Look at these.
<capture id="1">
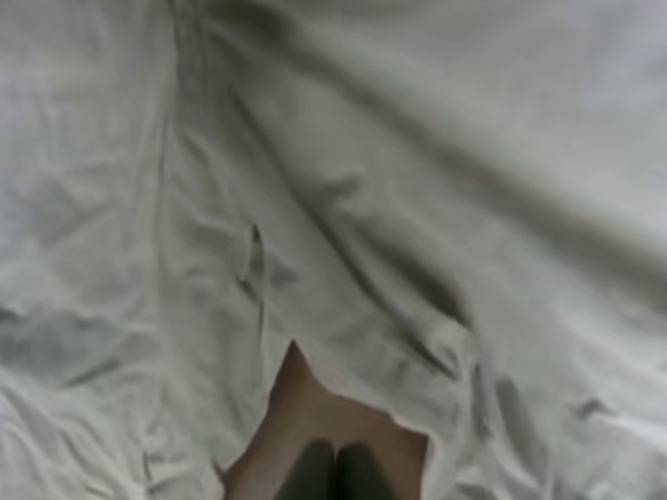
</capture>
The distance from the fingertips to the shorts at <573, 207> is 12.0 cm.
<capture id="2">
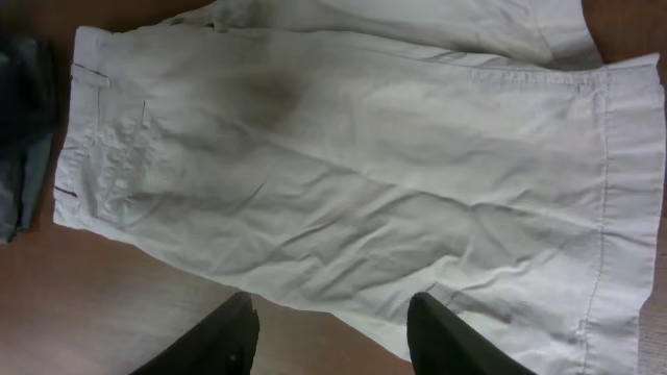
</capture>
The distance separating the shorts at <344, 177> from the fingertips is 21.5 cm.
